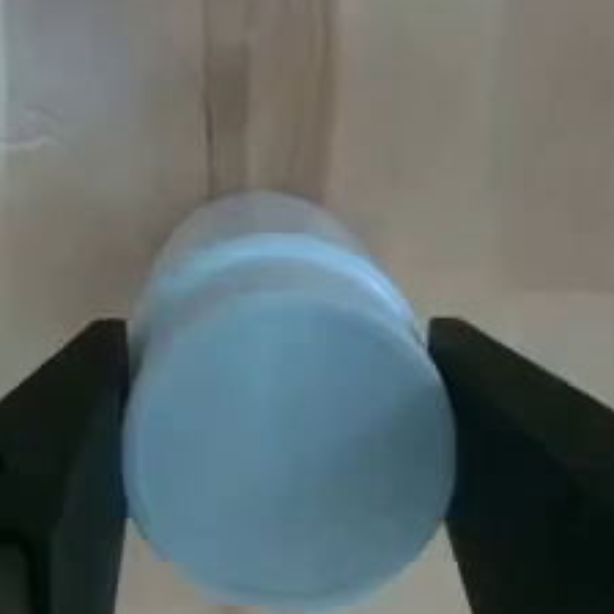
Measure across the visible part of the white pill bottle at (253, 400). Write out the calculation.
Actual size ≈ 3.3 cm
Endpoints: (131, 393), (451, 412)
Apparent size = √((451 - 131)² + (412 - 393)²) = 321 px
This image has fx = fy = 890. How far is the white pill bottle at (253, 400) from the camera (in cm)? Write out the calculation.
Distance = focal length × actual size / apparent size = 890 × 3.3 / 321 = 9.1 cm
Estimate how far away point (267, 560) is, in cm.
9.2
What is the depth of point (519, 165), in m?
0.162
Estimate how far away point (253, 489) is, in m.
0.091
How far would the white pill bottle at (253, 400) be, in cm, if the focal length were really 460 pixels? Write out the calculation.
Distance = focal length × actual size / apparent size = 460 × 3.3 / 321 = 4.7 cm
